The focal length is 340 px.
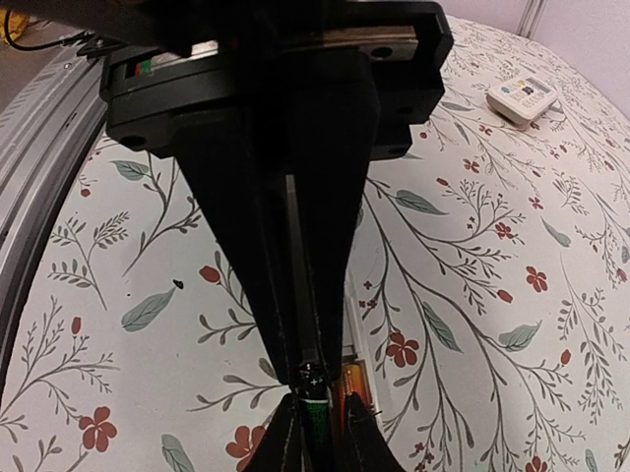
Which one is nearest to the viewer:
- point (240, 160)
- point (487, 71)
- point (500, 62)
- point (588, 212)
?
point (240, 160)

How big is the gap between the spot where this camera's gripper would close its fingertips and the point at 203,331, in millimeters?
62

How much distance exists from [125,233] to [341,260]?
130 millimetres

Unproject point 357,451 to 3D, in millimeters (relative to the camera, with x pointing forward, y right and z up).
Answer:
(61, 9, -47)

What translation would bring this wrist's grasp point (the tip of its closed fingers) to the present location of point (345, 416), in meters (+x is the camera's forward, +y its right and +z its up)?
(-0.016, 0.006, 0.005)

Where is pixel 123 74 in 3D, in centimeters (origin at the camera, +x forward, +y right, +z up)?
(7.5, -5.3, 4.4)

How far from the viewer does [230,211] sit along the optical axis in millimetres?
77

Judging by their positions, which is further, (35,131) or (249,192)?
(35,131)

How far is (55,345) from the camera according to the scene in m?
0.115

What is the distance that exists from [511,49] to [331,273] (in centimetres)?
58.8

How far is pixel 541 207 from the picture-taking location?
0.655 feet

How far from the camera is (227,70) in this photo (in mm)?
71

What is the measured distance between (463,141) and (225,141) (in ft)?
0.709

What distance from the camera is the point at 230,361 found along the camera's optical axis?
12.4cm

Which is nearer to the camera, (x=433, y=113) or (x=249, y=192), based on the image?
(x=249, y=192)

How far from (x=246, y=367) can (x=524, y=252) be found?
164 mm

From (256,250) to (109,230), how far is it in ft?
0.403

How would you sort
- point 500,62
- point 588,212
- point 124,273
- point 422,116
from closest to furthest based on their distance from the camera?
point 422,116 → point 124,273 → point 588,212 → point 500,62

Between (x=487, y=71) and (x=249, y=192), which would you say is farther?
(x=487, y=71)

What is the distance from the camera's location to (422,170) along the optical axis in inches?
8.13

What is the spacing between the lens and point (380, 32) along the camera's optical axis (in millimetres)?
76

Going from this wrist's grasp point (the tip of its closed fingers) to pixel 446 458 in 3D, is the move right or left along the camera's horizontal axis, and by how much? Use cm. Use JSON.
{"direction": "right", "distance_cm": 5.0}

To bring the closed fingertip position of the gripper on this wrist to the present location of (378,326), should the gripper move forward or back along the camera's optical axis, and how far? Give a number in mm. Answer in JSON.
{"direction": "forward", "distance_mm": 46}

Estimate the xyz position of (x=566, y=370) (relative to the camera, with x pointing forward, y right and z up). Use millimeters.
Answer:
(129, 128, -70)

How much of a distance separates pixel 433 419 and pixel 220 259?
118 millimetres

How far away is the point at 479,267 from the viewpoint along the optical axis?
0.536 ft

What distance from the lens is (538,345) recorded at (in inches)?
5.40
